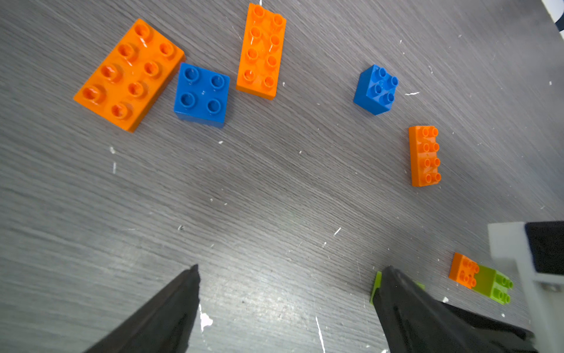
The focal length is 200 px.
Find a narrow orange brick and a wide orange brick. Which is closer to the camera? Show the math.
Narrow orange brick: pixel (260, 50), depth ≈ 15.5 cm
Wide orange brick: pixel (128, 74), depth ≈ 12.5 cm
Compare the depths: 12.5 < 15.5
Answer: wide orange brick
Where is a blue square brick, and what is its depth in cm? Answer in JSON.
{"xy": [201, 95], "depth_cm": 13.1}
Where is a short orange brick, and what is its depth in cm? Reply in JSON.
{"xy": [424, 156], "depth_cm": 22.0}
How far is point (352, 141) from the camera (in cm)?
19.8
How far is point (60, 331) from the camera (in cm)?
11.9
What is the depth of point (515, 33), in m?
0.322
